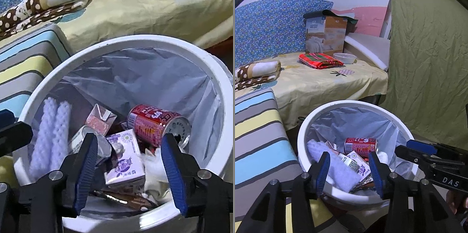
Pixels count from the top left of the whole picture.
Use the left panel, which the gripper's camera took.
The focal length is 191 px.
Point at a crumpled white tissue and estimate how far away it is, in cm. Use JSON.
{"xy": [157, 166], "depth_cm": 19.4}
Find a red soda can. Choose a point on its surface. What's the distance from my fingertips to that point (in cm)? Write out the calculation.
Where the fingertips would meet: pixel (128, 144), depth ~ 12.9 cm
Red soda can: pixel (157, 123), depth ~ 22.3 cm
Forward = object depth - fingertip depth = 22.3 - 12.9 = 9.4 cm
Right of the fingertips ~ 3.5 cm
Down from the fingertips ~ 0.1 cm
Straight-line distance = sqrt(forward**2 + right**2 + down**2) = sqrt(9.4**2 + 3.5**2 + 0.1**2) = 10.0 cm
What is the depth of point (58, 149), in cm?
18.8
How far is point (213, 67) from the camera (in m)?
0.179
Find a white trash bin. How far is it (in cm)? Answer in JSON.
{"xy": [225, 85], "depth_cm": 15.9}
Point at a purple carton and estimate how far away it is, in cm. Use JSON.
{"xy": [126, 160], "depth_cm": 22.4}
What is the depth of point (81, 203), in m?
0.071
